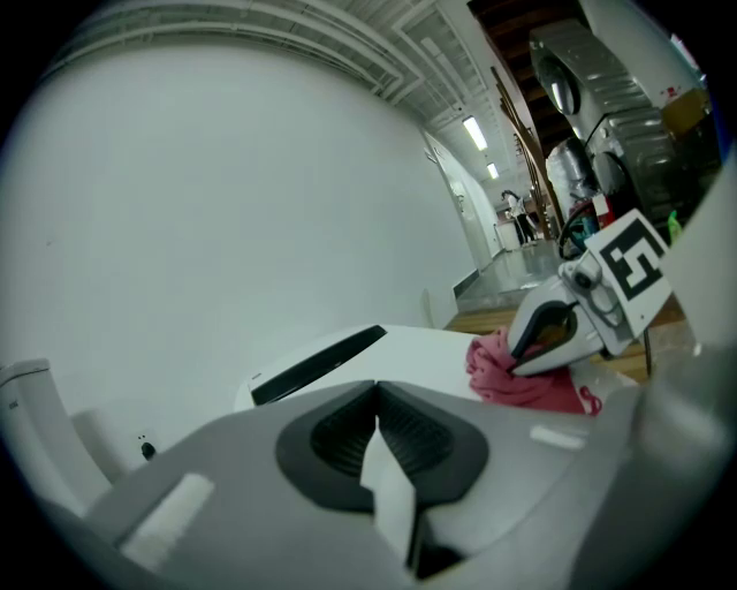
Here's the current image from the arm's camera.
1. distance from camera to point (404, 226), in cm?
96.4
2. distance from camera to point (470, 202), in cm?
236.8
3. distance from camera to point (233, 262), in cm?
40.1
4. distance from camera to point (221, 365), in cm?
34.2
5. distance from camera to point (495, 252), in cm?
305.3
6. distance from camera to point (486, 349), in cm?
16.6
